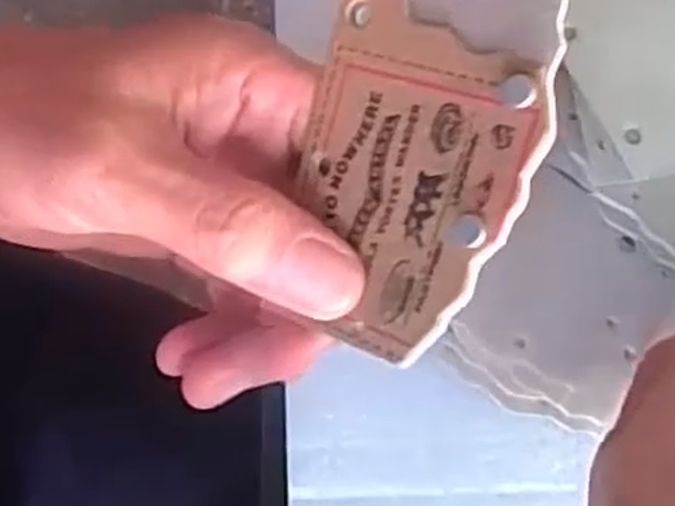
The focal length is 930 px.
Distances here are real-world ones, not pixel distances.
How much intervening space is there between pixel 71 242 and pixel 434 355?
4.27 inches

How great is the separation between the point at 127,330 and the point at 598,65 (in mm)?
225

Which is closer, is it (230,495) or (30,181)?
(30,181)

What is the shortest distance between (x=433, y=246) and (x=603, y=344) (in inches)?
3.60

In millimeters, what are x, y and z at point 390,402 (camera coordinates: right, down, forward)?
(15, 43, 267)

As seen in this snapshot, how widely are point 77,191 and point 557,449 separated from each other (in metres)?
0.15

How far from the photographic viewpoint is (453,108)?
0.656 ft

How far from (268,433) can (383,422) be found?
0.446 feet

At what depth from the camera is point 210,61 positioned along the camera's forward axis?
0.698 ft

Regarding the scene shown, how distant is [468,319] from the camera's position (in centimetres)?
26.4

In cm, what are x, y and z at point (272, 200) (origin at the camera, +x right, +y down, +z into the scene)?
(-1.4, -1.2, 20.5)

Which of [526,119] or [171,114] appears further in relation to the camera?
[171,114]

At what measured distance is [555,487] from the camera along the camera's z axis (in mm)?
268

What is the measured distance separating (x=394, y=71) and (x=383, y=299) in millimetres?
51

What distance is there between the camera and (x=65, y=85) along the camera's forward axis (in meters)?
0.21

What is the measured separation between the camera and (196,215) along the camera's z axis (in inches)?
7.80

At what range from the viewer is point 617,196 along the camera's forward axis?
10.68 inches

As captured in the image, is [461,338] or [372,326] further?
[461,338]

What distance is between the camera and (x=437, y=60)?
201mm

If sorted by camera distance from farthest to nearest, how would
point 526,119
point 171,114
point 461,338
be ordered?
point 461,338
point 171,114
point 526,119

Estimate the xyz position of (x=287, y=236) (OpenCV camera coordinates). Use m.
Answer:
(-0.011, -0.004, 0.204)

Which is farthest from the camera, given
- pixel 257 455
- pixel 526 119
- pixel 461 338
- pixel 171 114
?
pixel 257 455

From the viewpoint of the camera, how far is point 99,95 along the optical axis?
20.7cm
